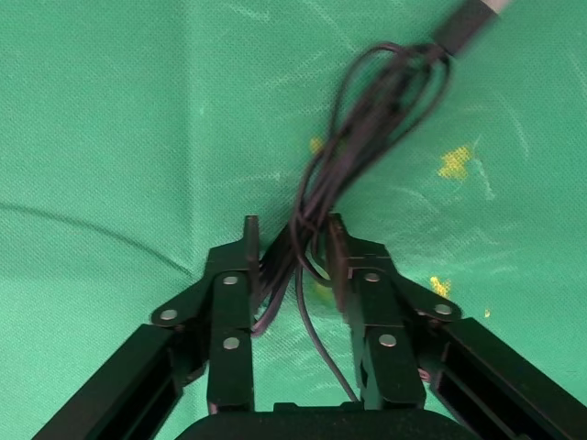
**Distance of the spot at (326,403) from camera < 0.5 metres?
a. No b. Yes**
b

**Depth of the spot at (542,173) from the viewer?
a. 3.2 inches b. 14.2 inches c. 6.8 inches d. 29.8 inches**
c

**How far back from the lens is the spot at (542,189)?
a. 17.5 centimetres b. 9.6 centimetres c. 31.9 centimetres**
a

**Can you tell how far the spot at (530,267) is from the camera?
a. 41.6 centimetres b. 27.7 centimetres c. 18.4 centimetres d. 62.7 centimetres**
c

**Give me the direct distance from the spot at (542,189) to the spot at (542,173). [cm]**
0.7 centimetres.

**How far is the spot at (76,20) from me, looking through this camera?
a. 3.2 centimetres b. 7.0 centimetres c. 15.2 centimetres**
c

